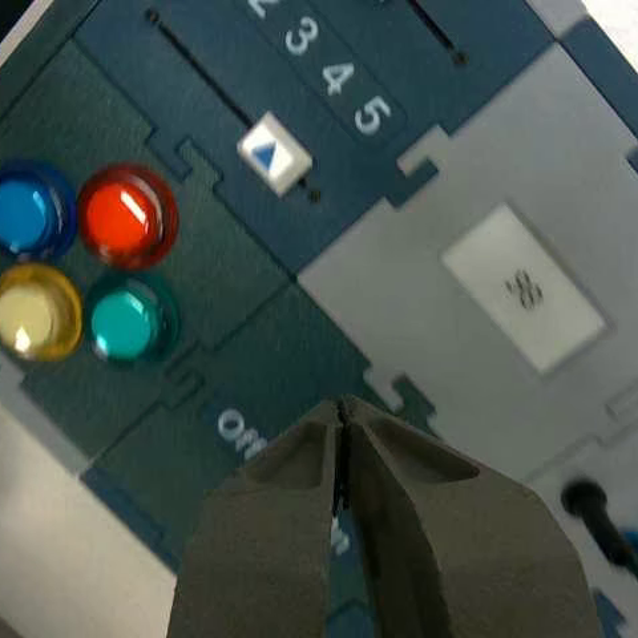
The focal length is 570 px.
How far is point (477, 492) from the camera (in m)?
0.084
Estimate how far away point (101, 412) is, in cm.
19.8
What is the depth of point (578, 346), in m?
0.174
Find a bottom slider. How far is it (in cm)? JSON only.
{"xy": [277, 153], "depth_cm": 15.6}
